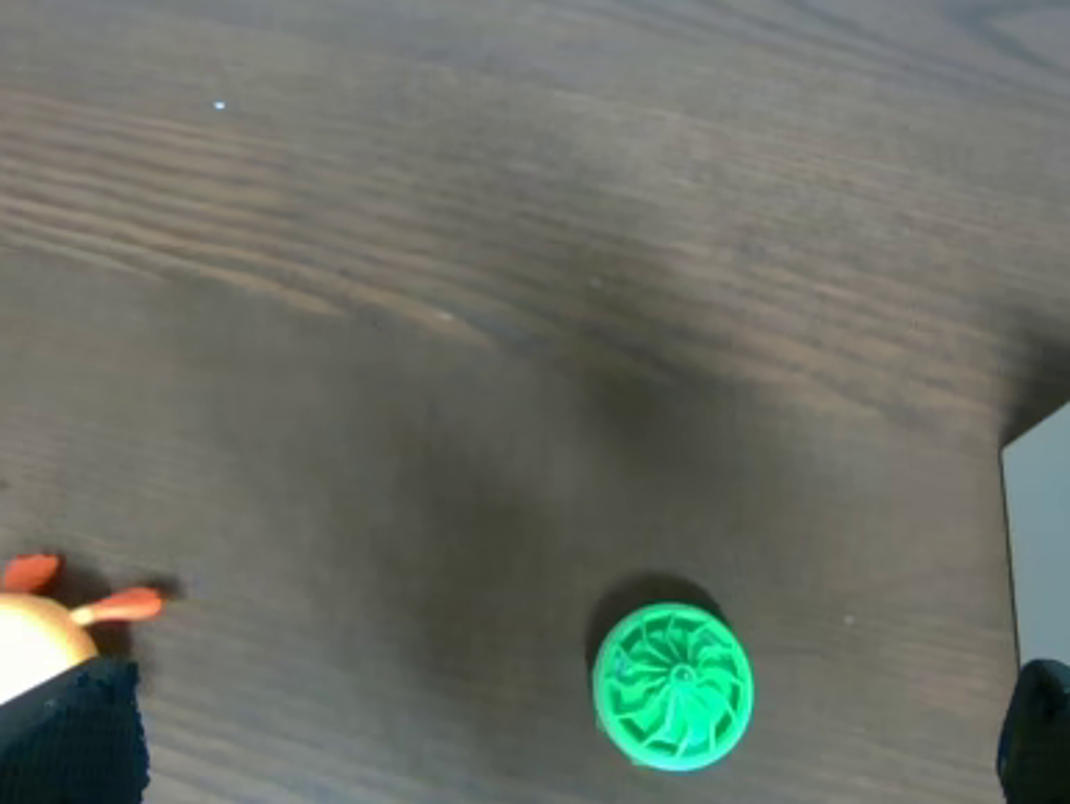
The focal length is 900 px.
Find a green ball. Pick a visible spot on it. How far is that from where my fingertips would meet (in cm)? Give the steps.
Where the fingertips would meet: pixel (552, 709), depth ≈ 9.5 cm
Green ball: pixel (674, 666), depth ≈ 28.8 cm
Ahead = object depth − fingertip depth = 28.8 − 9.5 = 19.3 cm
Right of the fingertips ≈ 3.7 cm
Down from the fingertips ≈ 5.5 cm
Total distance = √(ahead² + right² + down²) = √(19.3² + 3.7² + 5.5²) = 20.4 cm
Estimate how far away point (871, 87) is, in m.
0.442
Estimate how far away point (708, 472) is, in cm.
34.8
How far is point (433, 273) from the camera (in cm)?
37.6
